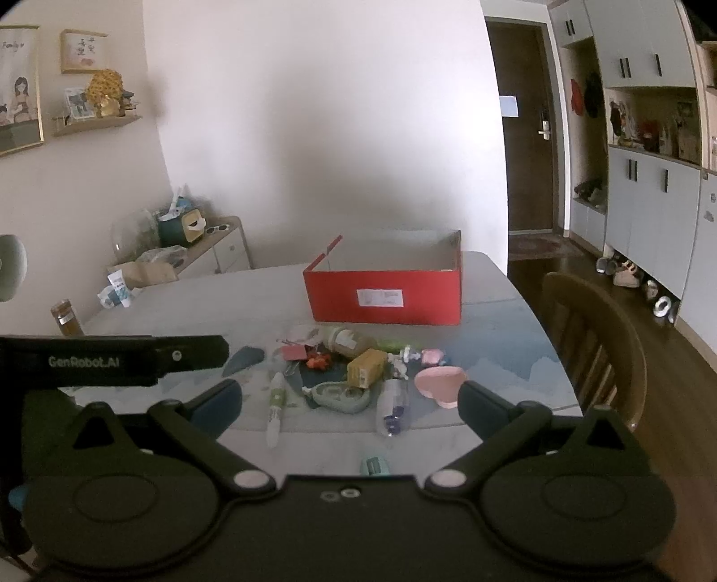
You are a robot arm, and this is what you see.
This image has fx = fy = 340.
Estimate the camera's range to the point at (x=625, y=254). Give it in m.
1.76 metres.
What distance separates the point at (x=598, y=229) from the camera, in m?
2.10 metres.
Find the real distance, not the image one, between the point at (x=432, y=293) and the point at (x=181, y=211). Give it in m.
1.17 metres.
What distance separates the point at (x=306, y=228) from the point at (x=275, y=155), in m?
0.37 metres.
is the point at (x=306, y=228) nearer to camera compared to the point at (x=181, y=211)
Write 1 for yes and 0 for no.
0
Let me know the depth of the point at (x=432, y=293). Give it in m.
0.52 metres.
